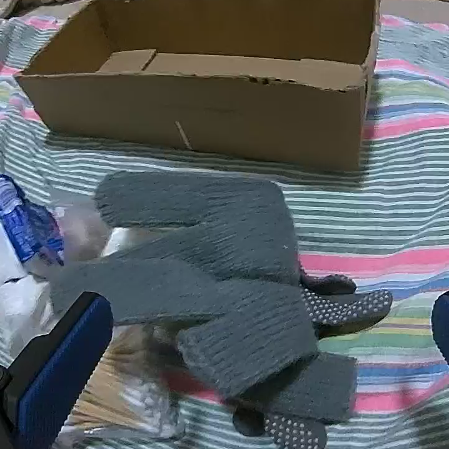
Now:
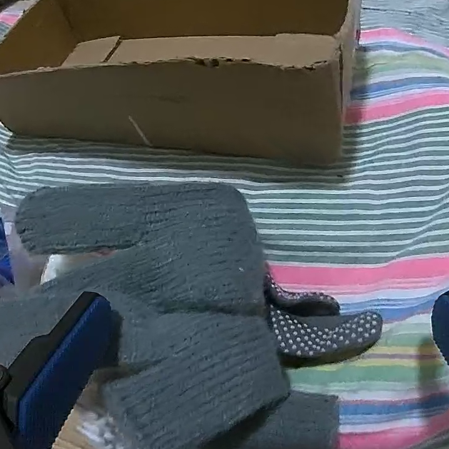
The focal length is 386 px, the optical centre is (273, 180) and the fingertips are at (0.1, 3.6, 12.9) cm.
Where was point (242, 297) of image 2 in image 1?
[285, 269]
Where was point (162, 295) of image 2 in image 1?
[220, 265]
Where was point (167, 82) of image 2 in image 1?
[215, 95]
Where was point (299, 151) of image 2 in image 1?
[323, 159]
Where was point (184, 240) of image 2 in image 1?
[240, 222]
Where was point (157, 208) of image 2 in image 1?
[217, 195]
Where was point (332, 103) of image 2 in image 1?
[358, 121]
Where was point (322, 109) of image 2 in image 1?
[349, 126]
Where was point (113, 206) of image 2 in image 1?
[181, 190]
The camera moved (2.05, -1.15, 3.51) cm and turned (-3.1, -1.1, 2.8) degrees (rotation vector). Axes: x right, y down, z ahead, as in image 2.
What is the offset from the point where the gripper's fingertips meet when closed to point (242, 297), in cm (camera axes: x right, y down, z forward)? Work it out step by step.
In image 1: (285, 269)
Lens distortion: small
Corrected for the turn = (285, 269) rotated by (3.1, 1.1, -2.8) degrees = (296, 246)
Shift in x = 296 − 242 = 54 px
Pixels from centre = 296 − 273 = 23 px
Depth = (focal length × move right − pixels from centre × move ahead) ÷ shift = (386 × 2.05 − 23 × 3.51) ÷ 54 = (791.3 − 80.73) ÷ 54 = 710.57 ÷ 54 = 13.2 cm
Right of the camera = (x − centre x) × depth ÷ focal length = (242 − 273) × 13.2 ÷ 386 = -1.1 cm
Down from the camera = (y − centre y) × depth ÷ focal length = (297 − 180) × 13.2 ÷ 386 = 4.0 cm
Offset = (right, down, depth) − fingertips = (-1.1, 4.0, 13.2) − (0.1, 3.6, 12.9) = (-1.2, 0.4, 0.3) cm
Would closing now pinch that exact spot? yes
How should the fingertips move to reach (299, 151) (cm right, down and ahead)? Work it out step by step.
In image 1: (323, 159)
Lens distortion: small
Corrected for the turn = (323, 159) rotated by (3.1, 1.1, -2.8) degrees = (329, 135)
Shift in x = 329 − 299 = 30 px
Pixels from centre = 329 − 273 = 56 px
Depth = (focal length × move right − pixels from centre × move ahead) ÷ shift = (386 × 2.05 − 56 × 3.51) ÷ 30 = (791.3 − 196.56) ÷ 30 = 594.74 ÷ 30 = 19.8 cm
Right of the camera = (x − centre x) × depth ÷ focal length = (299 − 273) × 19.8 ÷ 386 = 1.3 cm
Down from the camera = (y − centre y) × depth ÷ focal length = (151 − 180) × 19.8 ÷ 386 = -1.5 cm
Offset = (right, down, depth) − fingertips = (1.3, -1.5, 19.8) − (0.1, 3.6, 12.9) = (1.2, -5.1, 6.9) cm
Would closing now pinch that exact spot? no
